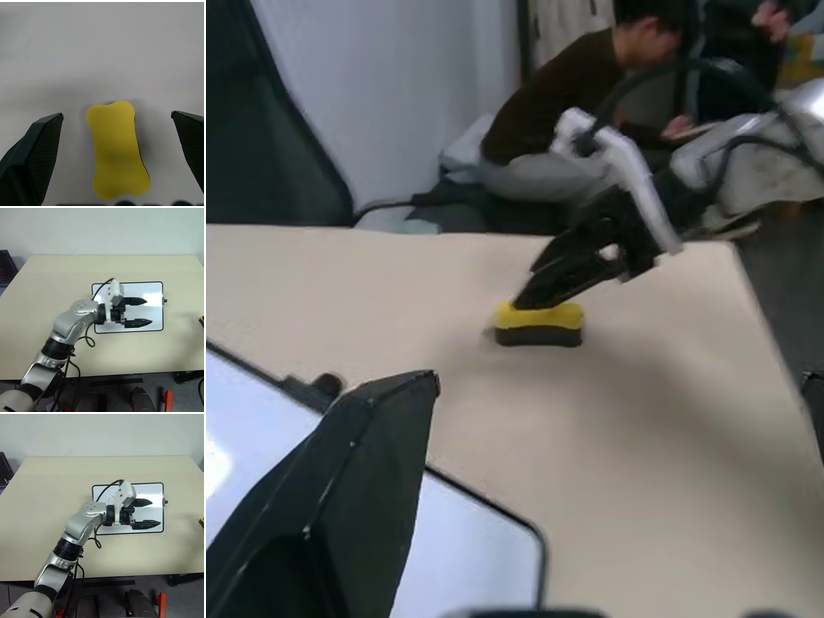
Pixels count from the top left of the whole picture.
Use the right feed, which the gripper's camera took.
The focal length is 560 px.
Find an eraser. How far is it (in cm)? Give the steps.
Position in the image: (537, 322)
Endpoints: (494, 325), (582, 325)
Apparent span = 582 - 494 = 88 px
Actual span ≈ 6.7 cm
Distance from the camera = focal length * actual span / apparent span = 560 * 6.7 / 88 = 42.6 cm
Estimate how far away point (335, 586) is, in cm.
6.3
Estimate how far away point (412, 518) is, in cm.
9.0
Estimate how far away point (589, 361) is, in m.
0.406
